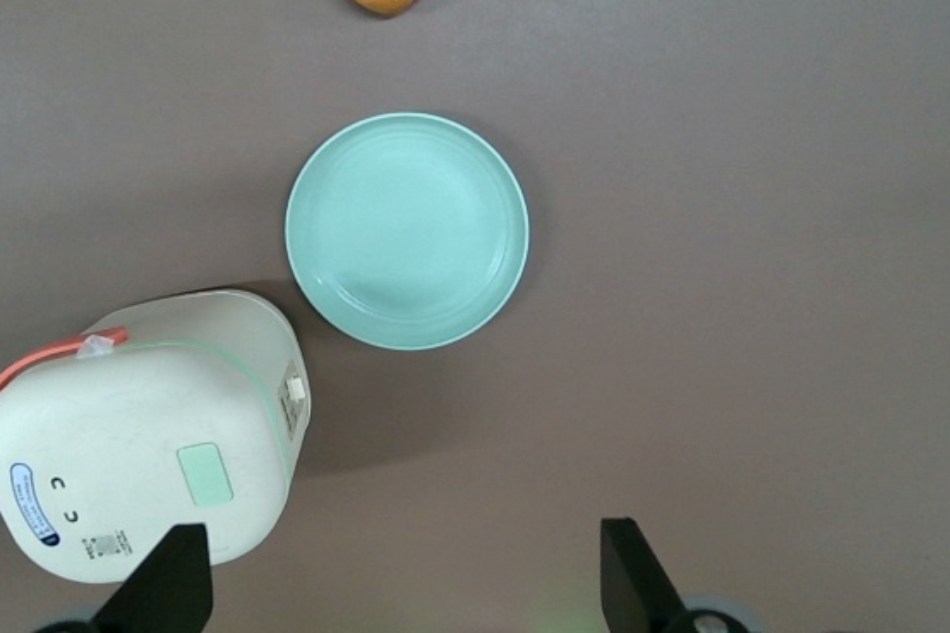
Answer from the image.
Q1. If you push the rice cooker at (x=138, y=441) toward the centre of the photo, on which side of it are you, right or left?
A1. left

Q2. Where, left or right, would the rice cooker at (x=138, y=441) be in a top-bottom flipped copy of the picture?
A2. left

